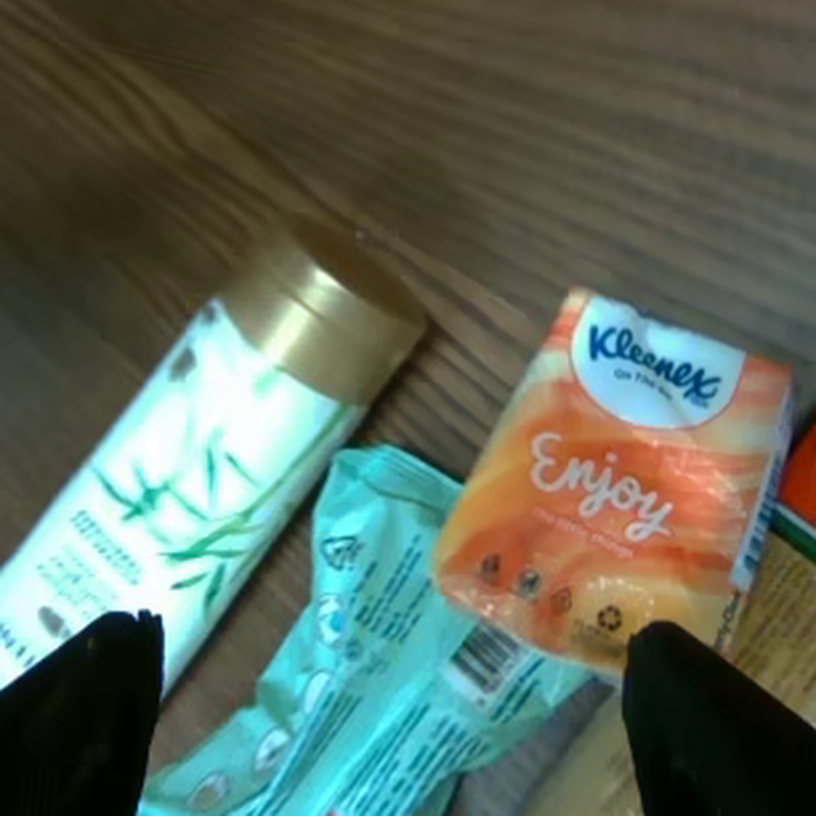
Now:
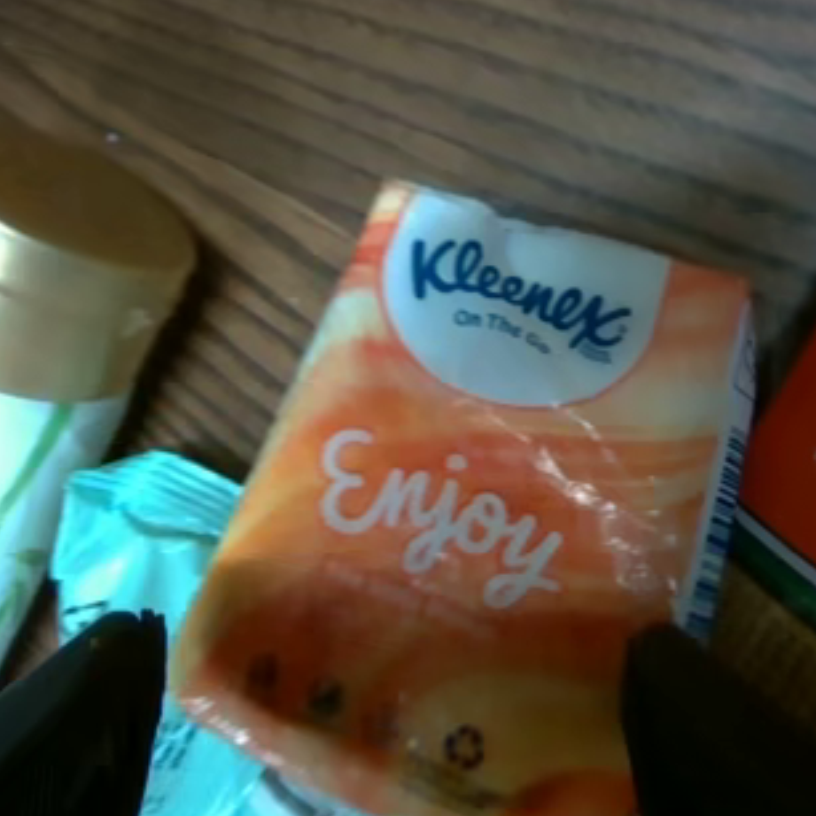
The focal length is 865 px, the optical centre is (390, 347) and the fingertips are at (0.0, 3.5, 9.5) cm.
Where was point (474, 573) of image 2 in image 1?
[621, 519]
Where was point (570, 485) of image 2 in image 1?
[679, 475]
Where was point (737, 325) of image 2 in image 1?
[783, 393]
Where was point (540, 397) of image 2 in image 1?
[664, 423]
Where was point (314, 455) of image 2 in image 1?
[527, 444]
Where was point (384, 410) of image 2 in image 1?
[569, 422]
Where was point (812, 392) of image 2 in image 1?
out of view
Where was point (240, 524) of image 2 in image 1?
[478, 481]
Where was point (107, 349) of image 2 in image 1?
[373, 372]
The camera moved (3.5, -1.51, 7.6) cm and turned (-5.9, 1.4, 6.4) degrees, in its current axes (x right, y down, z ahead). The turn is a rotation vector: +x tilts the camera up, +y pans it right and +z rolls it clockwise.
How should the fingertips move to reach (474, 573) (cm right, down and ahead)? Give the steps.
Match in image 1: (621, 519)
Lens distortion: small
Corrected for the turn = (621, 519) rotated by (5.9, -1.4, -6.4) degrees = (608, 402)
Parallax in y = 402 − 573 = -171 px
Pixels from centre = 402 − 347 = 55 px
Depth = (focal length × move down − pixels from centre × move ahead) / parallax = (865 × (-1.51) − 55 × 7.6) / (-171) = (-1306.15 − 418) / (-171) = -1724.15 / (-171) = 10.1 cm
Right of the camera = (x − centre x) × depth / focal length = (474 − 390) × 10.1 / 865 = 1.0 cm
Down from the camera = (y − centre y) × depth / focal length = (573 − 347) × 10.1 / 865 = 2.6 cm
Offset = (right, down, depth) − fingertips = (1.0, 2.6, 10.1) − (0.0, 3.5, 9.5) = (1.0, -0.9, 0.6) cm
Between the fingers? maybe
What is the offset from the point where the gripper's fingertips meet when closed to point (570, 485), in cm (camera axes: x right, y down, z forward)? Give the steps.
Match in image 1: (679, 475)
Lens distortion: small
Corrected for the turn = (679, 475) rotated by (5.9, -1.4, -6.4) degrees = (661, 353)
Parallax in y = 353 − 485 = -132 px
Pixels from centre = 353 − 347 = 6 px
Depth = (focal length × move down − pixels from centre × move ahead) / parallax = (865 × (-1.51) − 6 × 7.6) / (-132) = (-1306.15 − 45.6) / (-132) = -1351.75 / (-132) = 10.2 cm
Right of the camera = (x − centre x) × depth / focal length = (570 − 390) × 10.2 / 865 = 2.1 cm
Down from the camera = (y − centre y) × depth / focal length = (485 − 347) × 10.2 / 865 = 1.6 cm
Offset = (right, down, depth) − fingertips = (2.1, 1.6, 10.2) − (0.0, 3.5, 9.5) = (2.1, -1.9, 0.7) cm
Between the fingers? no
